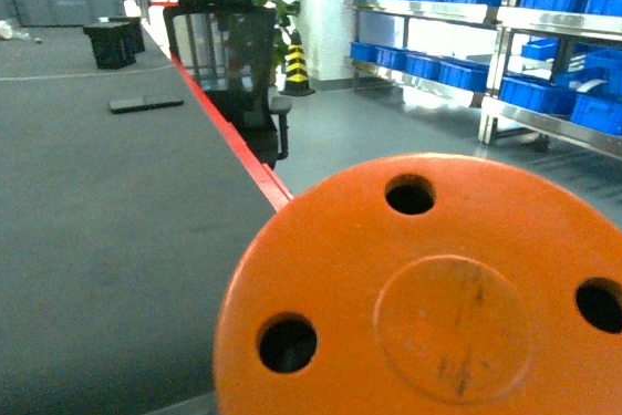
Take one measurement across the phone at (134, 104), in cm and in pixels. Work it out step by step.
Physical size ≈ 16.6 cm
Opposite edges: (109, 108), (180, 98)
Size in pixels = √((180 − 109)² + (108 − 98)²) = 72 px
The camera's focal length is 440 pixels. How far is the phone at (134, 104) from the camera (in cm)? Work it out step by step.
Distance = focal length × physical size / size in pixels = 440 × 16.6 / 72 = 101.4 cm
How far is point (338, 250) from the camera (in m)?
0.080
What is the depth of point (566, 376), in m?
0.067
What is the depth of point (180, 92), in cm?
123.0
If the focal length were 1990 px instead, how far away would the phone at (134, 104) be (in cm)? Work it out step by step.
Distance = focal length × physical size / size in pixels = 1990 × 16.6 / 72 = 458.8 cm
